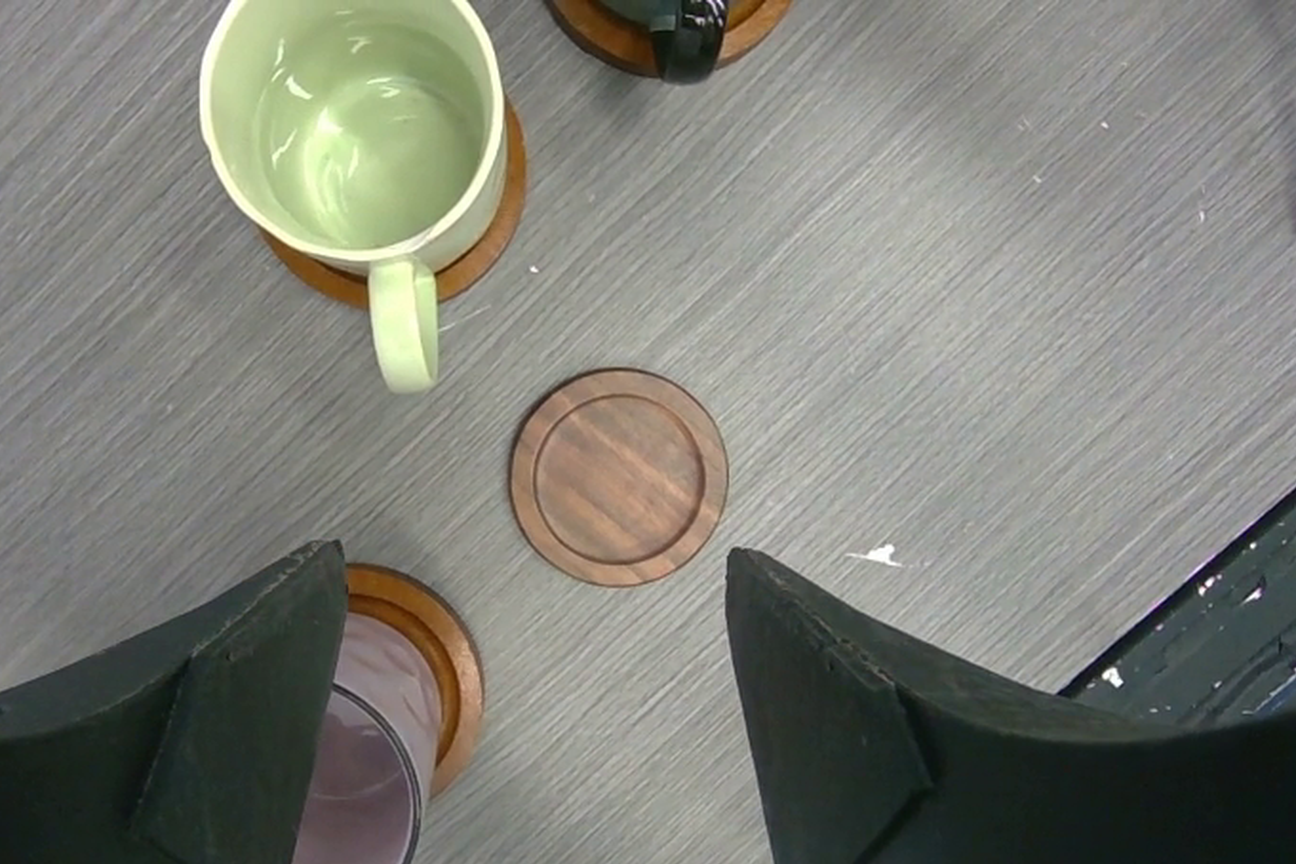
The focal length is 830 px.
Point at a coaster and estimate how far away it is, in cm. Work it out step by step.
Location: (615, 448)
Edge pixels: (510, 477), (726, 477)
Apparent span = 726 - 510 = 216 px
Real span ≈ 8.8 cm
Distance = focal length · real span / apparent span = 830 · 8.8 / 216 = 33.8 cm
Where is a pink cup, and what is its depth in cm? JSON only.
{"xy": [381, 724], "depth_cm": 25.4}
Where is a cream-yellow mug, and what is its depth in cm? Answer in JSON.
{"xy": [353, 124], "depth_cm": 31.2}
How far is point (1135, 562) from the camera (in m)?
0.35
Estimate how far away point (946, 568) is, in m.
0.35
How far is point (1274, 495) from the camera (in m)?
0.35
